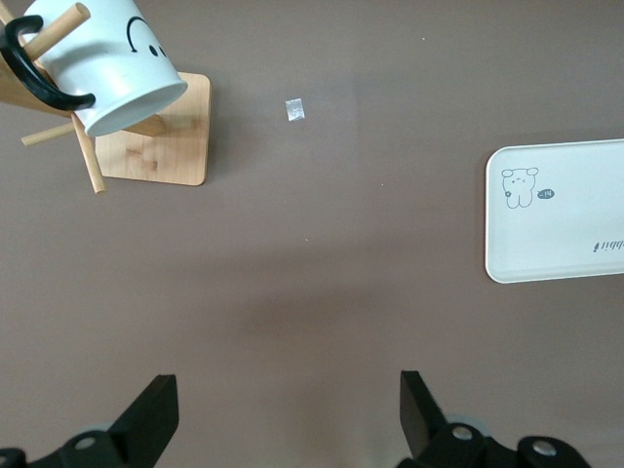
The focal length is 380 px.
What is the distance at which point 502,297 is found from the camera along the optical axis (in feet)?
2.061

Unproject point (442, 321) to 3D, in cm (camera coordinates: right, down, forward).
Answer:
(21.3, 13.9, 63.0)

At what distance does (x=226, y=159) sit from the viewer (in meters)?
0.573

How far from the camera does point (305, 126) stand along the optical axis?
57.0 cm

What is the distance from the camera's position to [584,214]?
2.000ft

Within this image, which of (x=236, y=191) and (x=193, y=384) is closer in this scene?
(x=236, y=191)

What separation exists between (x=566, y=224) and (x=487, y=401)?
33.0 cm

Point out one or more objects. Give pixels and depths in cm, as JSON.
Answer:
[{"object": "small pale scrap", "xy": [294, 110], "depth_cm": 56.5}, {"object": "white smiley cup", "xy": [117, 69], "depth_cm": 28.2}]

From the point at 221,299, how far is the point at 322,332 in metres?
0.173

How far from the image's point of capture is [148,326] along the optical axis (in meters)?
0.611

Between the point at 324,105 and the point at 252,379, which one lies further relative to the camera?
the point at 252,379

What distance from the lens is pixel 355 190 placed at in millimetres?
589

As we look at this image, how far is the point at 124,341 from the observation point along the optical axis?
0.613 metres

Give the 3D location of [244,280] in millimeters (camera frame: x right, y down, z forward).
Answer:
(-113, 67, 605)

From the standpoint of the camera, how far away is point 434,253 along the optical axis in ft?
2.004

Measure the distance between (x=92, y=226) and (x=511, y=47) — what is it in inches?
27.36

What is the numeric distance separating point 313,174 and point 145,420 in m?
0.490
